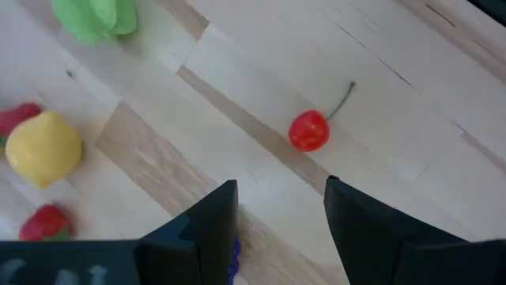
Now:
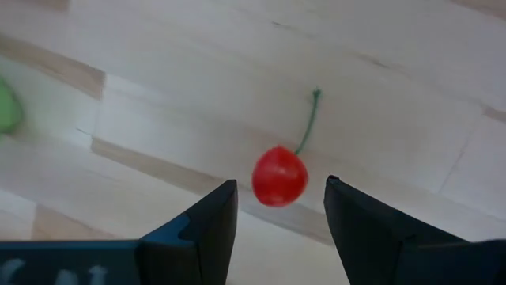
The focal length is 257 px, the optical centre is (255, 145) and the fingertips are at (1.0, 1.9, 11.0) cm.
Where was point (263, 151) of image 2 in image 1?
[302, 111]
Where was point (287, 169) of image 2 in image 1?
[316, 127]
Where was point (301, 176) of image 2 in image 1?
[324, 135]
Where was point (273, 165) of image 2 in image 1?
[307, 121]
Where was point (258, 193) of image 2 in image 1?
[291, 135]
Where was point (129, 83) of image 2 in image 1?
[223, 35]
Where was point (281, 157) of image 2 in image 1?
[315, 118]
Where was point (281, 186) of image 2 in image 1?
[311, 134]
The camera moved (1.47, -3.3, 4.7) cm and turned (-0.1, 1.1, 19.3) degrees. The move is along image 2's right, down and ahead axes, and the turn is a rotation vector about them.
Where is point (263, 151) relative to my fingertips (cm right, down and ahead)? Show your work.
Match in image 1: (302, 111)
Lens distortion: small
With the camera's turn undone = (302, 111) rotated by (0.1, -1.1, -19.3) degrees = (283, 98)
Parallax in y = 98 - 151 = -53 px
Pixels from centre = 98 - 145 = -47 px
Depth = (focal length * move down - pixels from centre * move ahead) / parallax = (257 * (-3.3) - (-47) * 4.7) / (-53) = (-848.1 - (-220.9)) / (-53) = -627.2 / (-53) = 11.8 cm
Right of the camera = (x - centre x) * depth / focal length = (263 - 255) * 11.8 / 257 = 0.4 cm
Down from the camera = (y - centre y) * depth / focal length = (151 - 145) * 11.8 / 257 = 0.3 cm
Offset = (right, down, depth) - fingertips = (0.4, 0.3, 11.8) - (1.0, 1.9, 11.0) = (-0.6, -1.6, 0.8) cm
Between the fingers? maybe
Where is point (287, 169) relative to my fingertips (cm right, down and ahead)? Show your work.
Match in image 1: (316, 127)
Lens distortion: small
With the camera's turn undone = (316, 127) rotated by (0.1, -1.1, -19.3) degrees = (302, 108)
Parallax in y = 108 - 169 = -61 px
Pixels from centre = 108 - 145 = -37 px
Depth = (focal length * move down - pixels from centre * move ahead) / parallax = (257 * (-3.3) - (-37) * 4.7) / (-61) = (-848.1 - (-173.9)) / (-61) = -674.2 / (-61) = 11.1 cm
Right of the camera = (x - centre x) * depth / focal length = (287 - 255) * 11.1 / 257 = 1.4 cm
Down from the camera = (y - centre y) * depth / focal length = (169 - 145) * 11.1 / 257 = 1.0 cm
Offset = (right, down, depth) - fingertips = (1.4, 1.0, 11.1) - (1.0, 1.9, 11.0) = (0.4, -0.9, 0.1) cm
Between the fingers? yes
